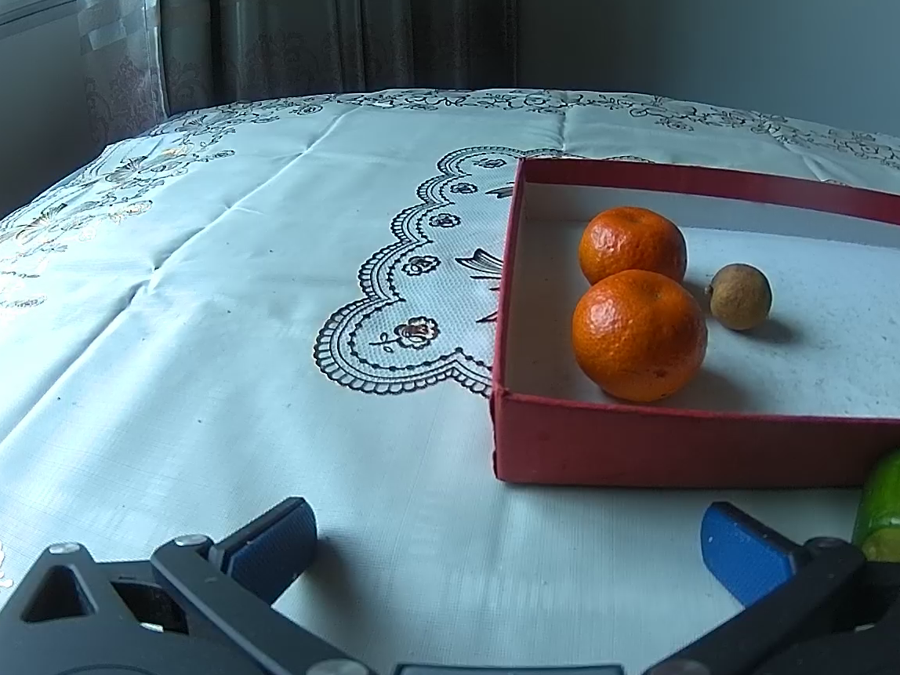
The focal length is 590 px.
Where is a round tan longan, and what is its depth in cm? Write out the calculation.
Pixel: (740, 296)
Edges: (740, 263), (740, 332)
Span in the image = 332 - 263 = 69 px
Physical span ≈ 2.7 cm
Distance from the camera = focal length · physical span / span in the image = 590 · 2.7 / 69 = 23.1 cm
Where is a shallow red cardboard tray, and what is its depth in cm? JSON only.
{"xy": [762, 437], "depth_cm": 14.6}
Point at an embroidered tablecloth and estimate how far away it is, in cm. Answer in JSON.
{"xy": [213, 308], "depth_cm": 24.1}
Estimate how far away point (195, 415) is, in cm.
18.6
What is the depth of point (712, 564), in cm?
13.4
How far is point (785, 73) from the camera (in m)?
0.976
